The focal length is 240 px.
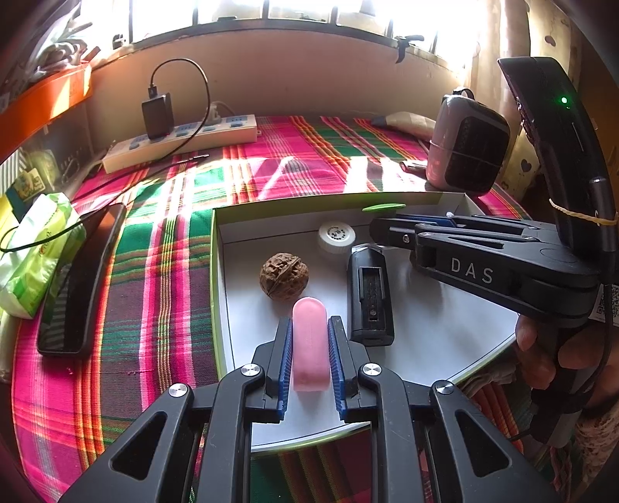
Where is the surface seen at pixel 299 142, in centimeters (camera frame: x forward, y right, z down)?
(32.0, -1.4, -17.8)

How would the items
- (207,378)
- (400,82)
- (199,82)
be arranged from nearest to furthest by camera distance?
(207,378)
(199,82)
(400,82)

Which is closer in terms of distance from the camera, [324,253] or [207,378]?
[207,378]

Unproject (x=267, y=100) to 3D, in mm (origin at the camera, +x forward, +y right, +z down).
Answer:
(399, -86, -333)

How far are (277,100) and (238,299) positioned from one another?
0.44 metres

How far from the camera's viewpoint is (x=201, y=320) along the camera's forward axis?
136mm

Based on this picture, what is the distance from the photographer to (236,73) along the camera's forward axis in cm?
34.0

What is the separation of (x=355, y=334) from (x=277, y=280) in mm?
53

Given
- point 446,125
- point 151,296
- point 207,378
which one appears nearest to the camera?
point 207,378

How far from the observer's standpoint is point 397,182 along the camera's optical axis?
26.8 centimetres

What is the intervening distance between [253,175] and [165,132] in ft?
0.61

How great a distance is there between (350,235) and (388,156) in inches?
9.17

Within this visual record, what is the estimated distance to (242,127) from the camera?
11.35 inches

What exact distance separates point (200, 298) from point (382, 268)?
4.78 inches

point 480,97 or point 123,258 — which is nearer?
point 123,258

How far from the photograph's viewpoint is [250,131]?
0.29m

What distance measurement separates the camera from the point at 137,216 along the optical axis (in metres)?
0.19

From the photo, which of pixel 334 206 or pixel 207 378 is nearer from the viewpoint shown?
pixel 207 378

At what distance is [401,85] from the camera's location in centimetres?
42.4

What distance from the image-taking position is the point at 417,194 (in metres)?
0.19

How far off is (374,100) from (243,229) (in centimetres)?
49.2

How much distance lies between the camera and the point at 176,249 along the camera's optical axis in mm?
169

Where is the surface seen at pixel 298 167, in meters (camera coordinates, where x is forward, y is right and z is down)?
(0.258, -0.013, -0.109)
